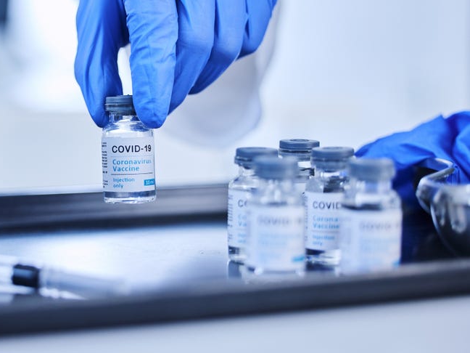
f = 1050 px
Query: More than 54 millimetres wide: is that true of the vial label at (275,238)?
Result: no
Query: length the gray vial cap at (372,169) please
Roughly is fine.
Result: about 19 millimetres
Query: How wide is the vaccine vial at (275,220) from the gripper's point of view? Roughly is fine.
Result: about 23 millimetres
Query: What would the vaccine vial at (275,220) measure tip to tip? Roughly is fine.
Result: about 48 millimetres
